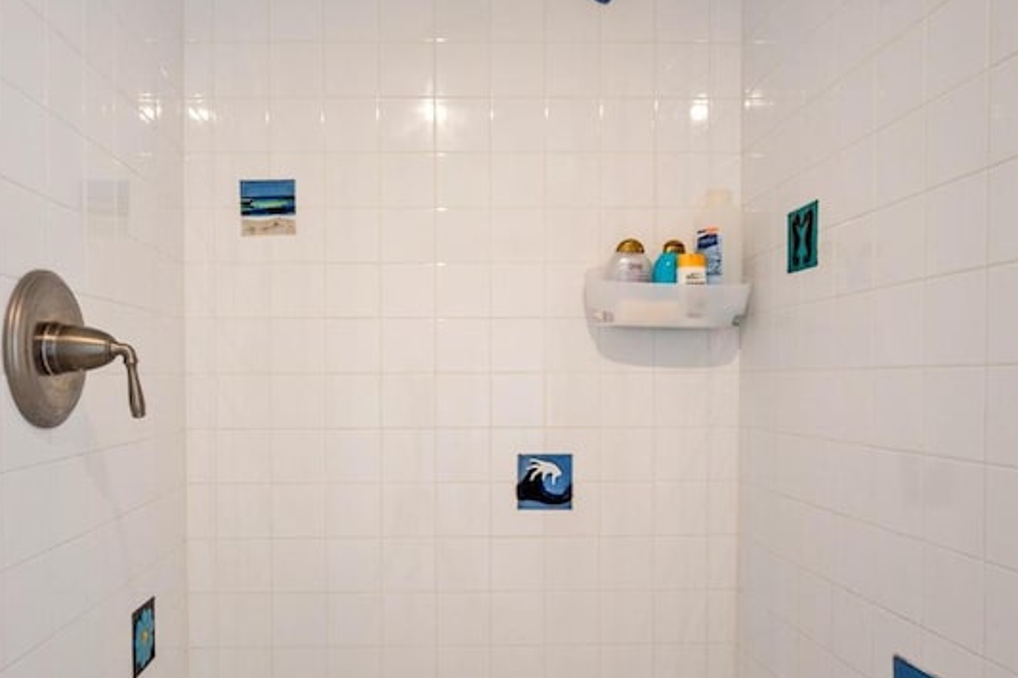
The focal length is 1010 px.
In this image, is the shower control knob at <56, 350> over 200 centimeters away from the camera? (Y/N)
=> N
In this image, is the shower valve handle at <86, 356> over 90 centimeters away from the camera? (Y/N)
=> Y
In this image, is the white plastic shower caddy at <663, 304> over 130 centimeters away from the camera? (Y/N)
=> Y
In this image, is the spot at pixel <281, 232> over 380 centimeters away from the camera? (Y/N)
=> N
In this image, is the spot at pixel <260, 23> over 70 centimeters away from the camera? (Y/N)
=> Y
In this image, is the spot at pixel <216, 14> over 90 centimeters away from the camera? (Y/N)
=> Y
